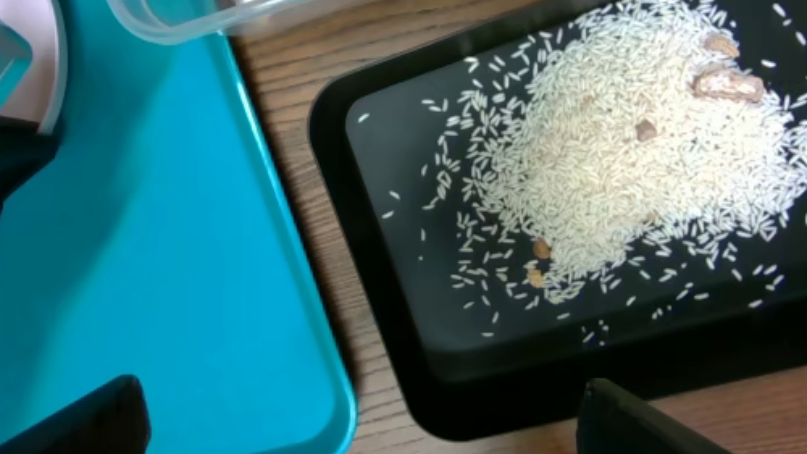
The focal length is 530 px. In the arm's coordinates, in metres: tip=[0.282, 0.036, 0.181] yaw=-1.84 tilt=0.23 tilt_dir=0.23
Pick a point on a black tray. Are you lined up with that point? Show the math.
Black tray: pixel (496, 385)
Going straight down, the gripper lands at: (401, 201)
Gap right in the image ≈ 0.055 m
Gap up in the image ≈ -0.100 m
Image right, in the arm's axes = (cos(yaw), sin(yaw)) = (cos(-1.84), sin(-1.84)) = (-0.266, -0.964)
Image up, in the arm's axes = (-sin(yaw), cos(yaw)) = (0.964, -0.266)
Move = gap right · image right + gap up · image up = 0.055 · (-0.266, -0.964) + (-0.100) · (0.964, -0.266) = (-0.111, -0.026) m
New position = tip + move = (0.282, 0.036) + (-0.111, -0.026) = (0.171, 0.010) m
Distance to move = √((-0.111)² + (-0.026)²) = 0.114 m
Lined up (within 0.02 m)? 0.114 ≥ 0.02, so no
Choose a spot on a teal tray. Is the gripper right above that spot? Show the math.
Teal tray: pixel (147, 281)
Going straight down, the gripper lands at: (401, 201)
Gap right in the image ≈ -0.148 m
Gap up in the image ≈ -0.053 m
Image right, in the arm's axes = (cos(yaw), sin(yaw)) = (cos(-1.84), sin(-1.84)) = (-0.266, -0.964)
Image up, in the arm's axes = (-sin(yaw), cos(yaw)) = (0.964, -0.266)
Move = gap right · image right + gap up · image up = -0.148 · (-0.266, -0.964) + (-0.053) · (0.964, -0.266) = (-0.012, 0.157) m
New position = tip + move = (0.282, 0.036) + (-0.012, 0.157) = (0.270, 0.193) m
Distance to move = √((-0.012)² + 0.157²) = 0.157 m
Lined up (within 0.02 m)? 0.157 ≥ 0.02, so no
